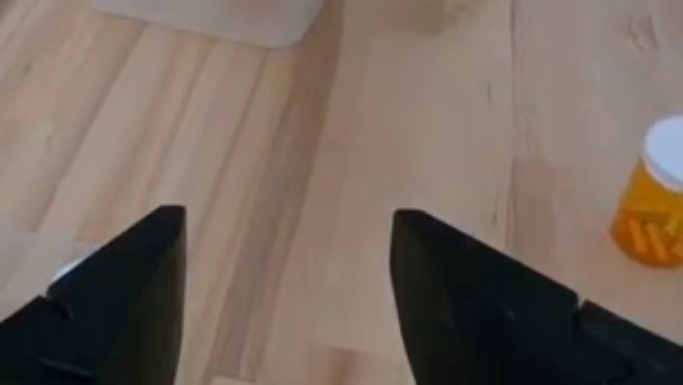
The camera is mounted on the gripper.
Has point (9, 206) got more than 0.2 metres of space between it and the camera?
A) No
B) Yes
B)
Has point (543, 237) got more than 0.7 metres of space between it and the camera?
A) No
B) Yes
A)
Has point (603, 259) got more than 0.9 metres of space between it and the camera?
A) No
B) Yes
A)
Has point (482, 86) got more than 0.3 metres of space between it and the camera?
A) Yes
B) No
A)
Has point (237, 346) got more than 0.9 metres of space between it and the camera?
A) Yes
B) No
B)
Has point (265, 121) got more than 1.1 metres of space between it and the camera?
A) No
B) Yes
A)
